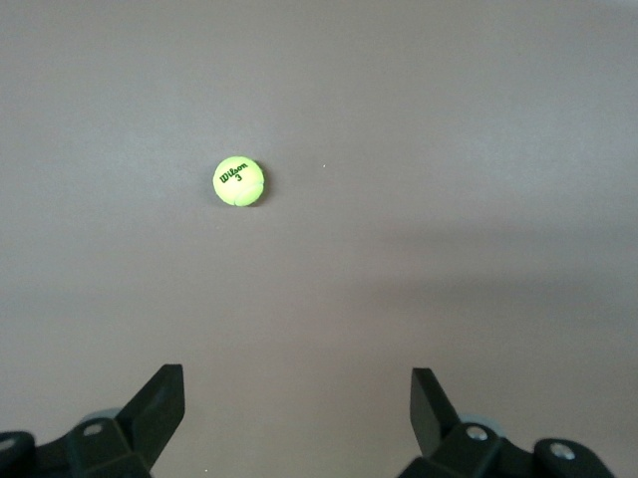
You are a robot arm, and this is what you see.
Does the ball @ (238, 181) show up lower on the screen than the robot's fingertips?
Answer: no
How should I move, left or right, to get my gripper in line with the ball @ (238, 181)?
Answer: left
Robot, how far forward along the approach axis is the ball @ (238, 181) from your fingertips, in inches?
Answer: 14.0 in
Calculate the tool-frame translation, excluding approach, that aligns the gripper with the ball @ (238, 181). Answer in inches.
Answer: left: 3.9 in / up: 4.4 in
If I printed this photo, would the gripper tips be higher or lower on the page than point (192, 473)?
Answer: higher
